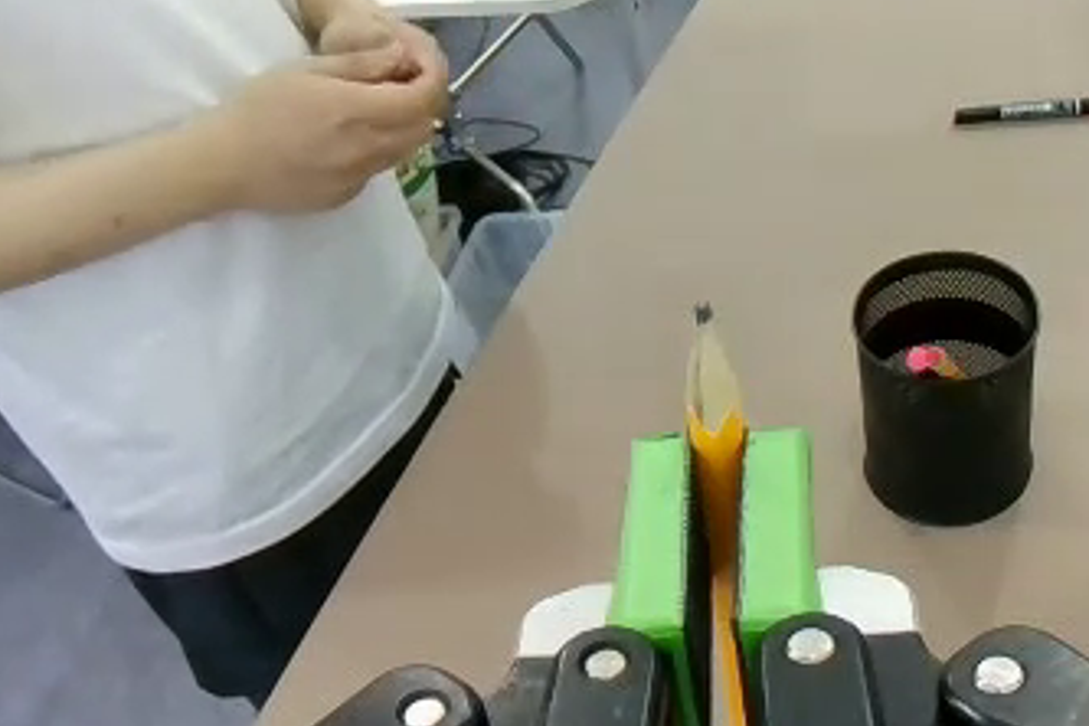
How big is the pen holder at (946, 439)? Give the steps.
Real size ≈ 12.7 cm
Edges: (946, 253), (946, 524)
Size in the image = 524 − 253 = 271 px
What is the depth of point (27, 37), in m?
0.47
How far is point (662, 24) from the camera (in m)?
2.95
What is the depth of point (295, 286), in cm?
63.2
